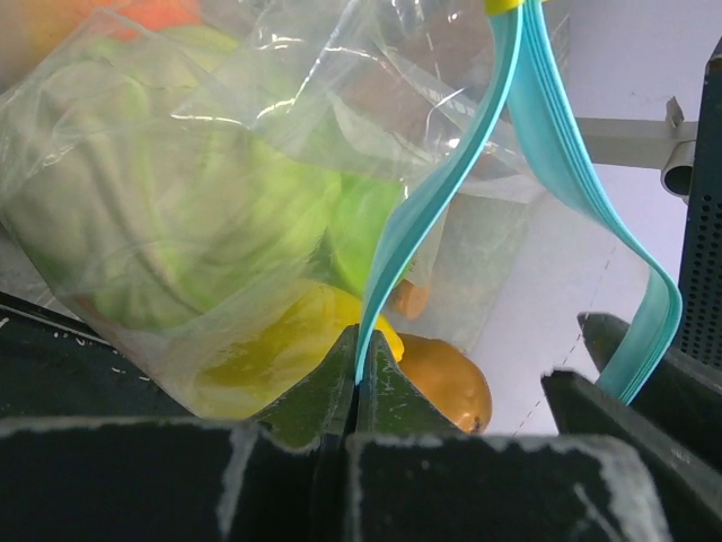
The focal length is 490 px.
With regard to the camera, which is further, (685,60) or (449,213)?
(685,60)

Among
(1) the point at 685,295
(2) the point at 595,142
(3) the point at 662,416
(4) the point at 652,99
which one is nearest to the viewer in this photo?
(3) the point at 662,416

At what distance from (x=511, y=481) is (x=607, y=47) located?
37.37 inches

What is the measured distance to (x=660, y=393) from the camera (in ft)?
0.53

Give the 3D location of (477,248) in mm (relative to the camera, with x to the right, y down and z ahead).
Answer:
(182, -34, 750)

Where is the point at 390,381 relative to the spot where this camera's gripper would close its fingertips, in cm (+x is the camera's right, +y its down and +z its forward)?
(0.4, 0.3, -5.4)

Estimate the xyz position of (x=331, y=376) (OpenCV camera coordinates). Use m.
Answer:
(-0.006, 0.021, 0.098)

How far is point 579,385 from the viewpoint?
14.1cm

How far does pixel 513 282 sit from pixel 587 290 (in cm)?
13.9

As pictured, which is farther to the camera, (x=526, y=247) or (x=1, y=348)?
(x=526, y=247)

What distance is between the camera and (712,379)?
0.497ft

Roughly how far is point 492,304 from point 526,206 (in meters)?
0.20

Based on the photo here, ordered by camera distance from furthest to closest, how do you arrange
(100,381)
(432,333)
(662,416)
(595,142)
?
(432,333) > (595,142) > (100,381) > (662,416)

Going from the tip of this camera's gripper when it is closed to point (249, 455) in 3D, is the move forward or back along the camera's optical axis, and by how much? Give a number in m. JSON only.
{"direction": "back", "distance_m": 0.113}

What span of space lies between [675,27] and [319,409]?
2.899ft

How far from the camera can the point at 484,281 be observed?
83.9 cm

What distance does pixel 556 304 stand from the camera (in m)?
0.92

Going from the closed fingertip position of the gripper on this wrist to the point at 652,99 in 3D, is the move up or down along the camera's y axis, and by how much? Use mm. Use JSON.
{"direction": "up", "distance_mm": 317}

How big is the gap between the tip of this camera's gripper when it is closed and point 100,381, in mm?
198

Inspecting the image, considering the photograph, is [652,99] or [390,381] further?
[652,99]

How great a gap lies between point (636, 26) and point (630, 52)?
42 millimetres

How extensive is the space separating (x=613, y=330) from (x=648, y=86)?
2.722 ft

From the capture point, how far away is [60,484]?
1.26 inches

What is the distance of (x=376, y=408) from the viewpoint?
8.1cm

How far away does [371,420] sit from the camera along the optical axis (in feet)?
0.25

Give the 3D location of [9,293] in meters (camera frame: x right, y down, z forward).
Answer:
(-0.159, 0.010, 0.226)

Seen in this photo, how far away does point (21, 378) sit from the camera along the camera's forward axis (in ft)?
0.79
